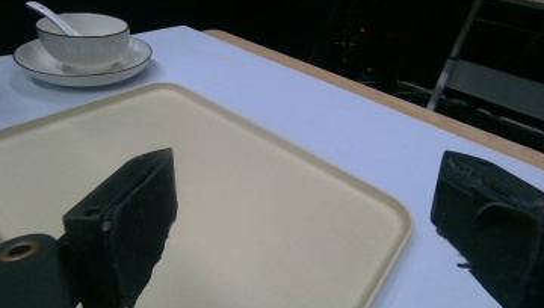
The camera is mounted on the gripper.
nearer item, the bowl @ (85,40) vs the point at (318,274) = the point at (318,274)
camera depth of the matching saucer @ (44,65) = 18 inches
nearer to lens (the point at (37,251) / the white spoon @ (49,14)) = the point at (37,251)
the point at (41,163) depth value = 12 inches
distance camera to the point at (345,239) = 11 inches
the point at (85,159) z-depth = 13 inches
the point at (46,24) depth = 18 inches
